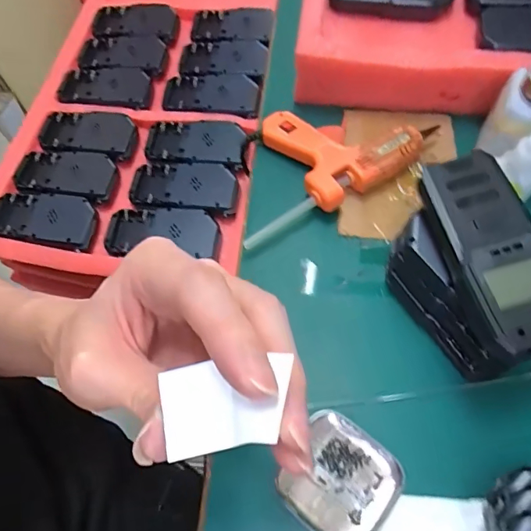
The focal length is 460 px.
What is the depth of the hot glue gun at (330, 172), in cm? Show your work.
Endpoints: (243, 247), (439, 125)
True size ≈ 20.4 cm
Size in the image = √((439 − 243)² + (247 − 125)²) = 231 px
Distance from the camera = focal length × true size / size in the image = 460 × 20.4 / 231 = 40.6 cm
